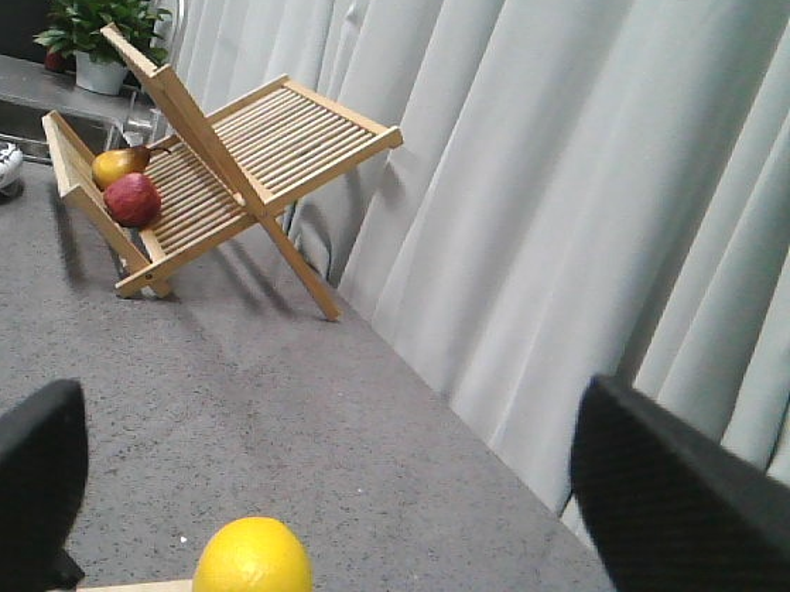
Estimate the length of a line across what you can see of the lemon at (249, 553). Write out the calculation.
Actual span ≈ 5.7 cm
Edge pixels: (202, 553), (305, 553)
Span in the image = 305 - 202 = 103 px
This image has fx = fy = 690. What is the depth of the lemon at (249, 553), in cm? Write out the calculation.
Distance = focal length · actual span / span in the image = 690 · 5.7 / 103 = 38.2 cm
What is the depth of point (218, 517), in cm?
51.3
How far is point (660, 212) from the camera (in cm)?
61.9
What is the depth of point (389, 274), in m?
0.944
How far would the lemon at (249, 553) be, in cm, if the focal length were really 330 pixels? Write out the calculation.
Distance = focal length · actual span / span in the image = 330 · 5.7 / 103 = 18.3 cm
